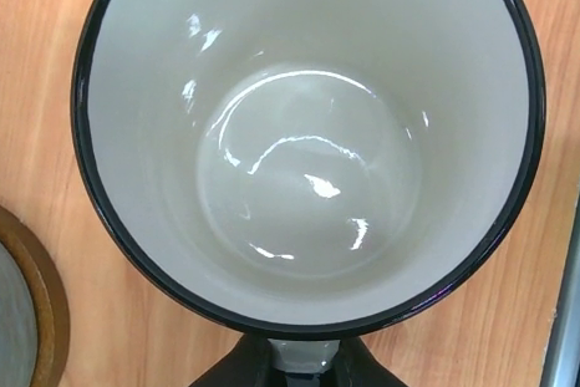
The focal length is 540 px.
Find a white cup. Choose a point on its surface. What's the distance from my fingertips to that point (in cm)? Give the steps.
Where the fingertips would meet: pixel (309, 321), depth ≈ 14.9 cm
White cup: pixel (308, 100), depth ≈ 13.0 cm
Forward = object depth - fingertip depth = 13.0 - 14.9 = -1.9 cm
Right of the fingertips ≈ 0.0 cm
Down from the fingertips ≈ -5.6 cm
Distance = √(forward² + right² + down²) = √((-1.9)² + 0.0² + (-5.6)²) = 5.9 cm
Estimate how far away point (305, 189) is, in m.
0.130
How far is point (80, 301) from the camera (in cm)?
20.7
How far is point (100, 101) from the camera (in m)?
0.104
